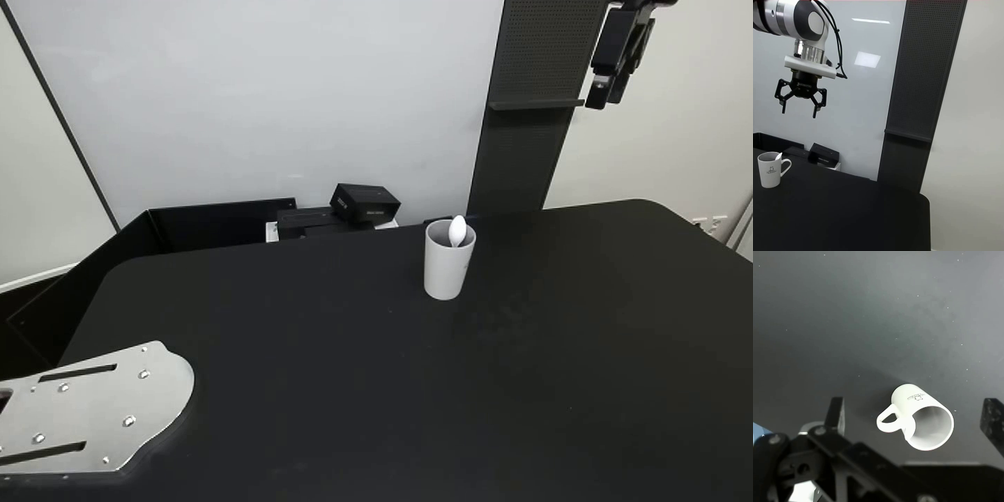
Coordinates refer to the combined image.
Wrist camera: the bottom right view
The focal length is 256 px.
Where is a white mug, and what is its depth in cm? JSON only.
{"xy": [909, 427], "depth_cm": 41.5}
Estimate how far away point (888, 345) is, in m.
0.501
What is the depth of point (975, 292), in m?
0.495
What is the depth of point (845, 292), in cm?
46.0
